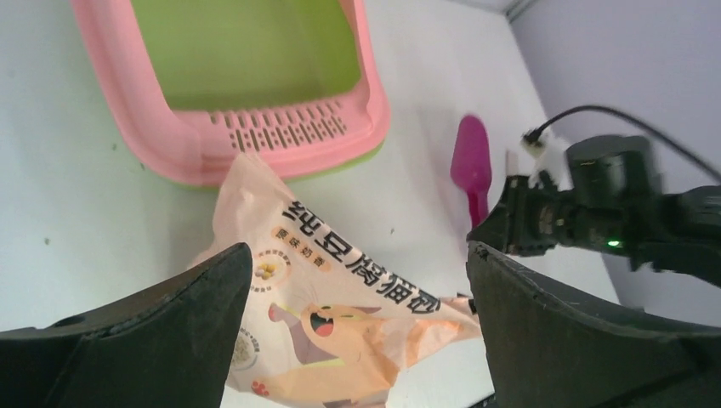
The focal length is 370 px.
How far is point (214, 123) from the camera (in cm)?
32.4
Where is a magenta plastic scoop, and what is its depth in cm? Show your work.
Position in the image: (472, 178)
Edges: (450, 172), (490, 169)
Size in pixels = √((490 − 450)² + (172 − 169)²) = 40 px
Real size ≈ 6.6 cm
Depth = focal length × real size ÷ size in pixels = 370 × 6.6 ÷ 40 = 61.0 cm
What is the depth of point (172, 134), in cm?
29.1
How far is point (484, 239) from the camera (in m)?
0.472
